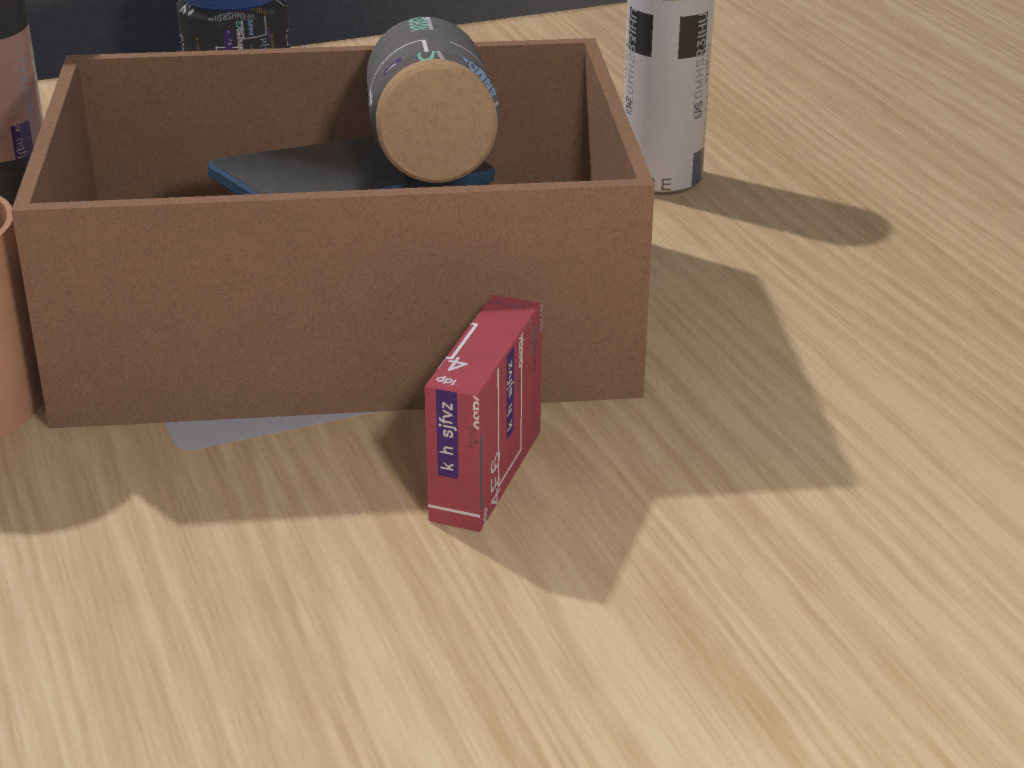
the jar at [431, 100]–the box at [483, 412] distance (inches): 7
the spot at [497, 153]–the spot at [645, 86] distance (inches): 4
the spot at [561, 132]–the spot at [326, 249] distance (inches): 9
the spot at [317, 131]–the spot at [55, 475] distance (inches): 11
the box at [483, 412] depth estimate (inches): 29
